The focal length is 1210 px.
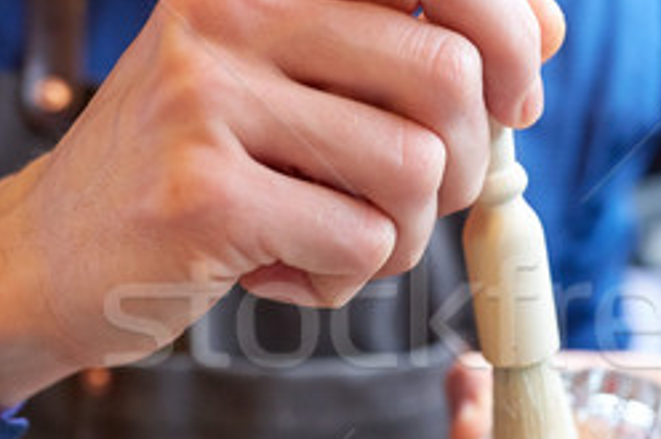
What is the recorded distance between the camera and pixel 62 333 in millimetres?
367

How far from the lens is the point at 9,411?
0.41m

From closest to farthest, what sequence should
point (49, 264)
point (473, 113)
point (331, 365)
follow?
point (473, 113), point (49, 264), point (331, 365)

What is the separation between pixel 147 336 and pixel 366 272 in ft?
0.24

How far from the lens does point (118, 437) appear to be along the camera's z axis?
0.60 meters

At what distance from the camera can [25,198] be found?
371 mm

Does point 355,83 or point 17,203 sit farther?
point 17,203

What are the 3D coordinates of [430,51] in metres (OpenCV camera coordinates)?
(0.02, -0.04, 0.30)

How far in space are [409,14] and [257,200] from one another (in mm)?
61

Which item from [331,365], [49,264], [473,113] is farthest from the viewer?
[331,365]

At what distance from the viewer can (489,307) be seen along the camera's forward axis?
1.06 feet

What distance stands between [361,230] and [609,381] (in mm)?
115

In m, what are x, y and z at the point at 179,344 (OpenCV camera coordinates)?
(-0.07, 0.06, 0.57)

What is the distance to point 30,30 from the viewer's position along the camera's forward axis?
58cm

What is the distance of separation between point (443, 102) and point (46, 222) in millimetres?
128

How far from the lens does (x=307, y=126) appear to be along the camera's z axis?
0.32m

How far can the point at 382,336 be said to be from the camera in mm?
621

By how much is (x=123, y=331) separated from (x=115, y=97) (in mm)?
68

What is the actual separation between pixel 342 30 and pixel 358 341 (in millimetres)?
333

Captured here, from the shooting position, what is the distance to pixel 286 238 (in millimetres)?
320

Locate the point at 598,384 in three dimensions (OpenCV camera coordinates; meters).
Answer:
(0.09, 0.05, 0.38)

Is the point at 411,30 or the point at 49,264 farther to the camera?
the point at 49,264

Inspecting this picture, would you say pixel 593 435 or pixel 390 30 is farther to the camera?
pixel 593 435
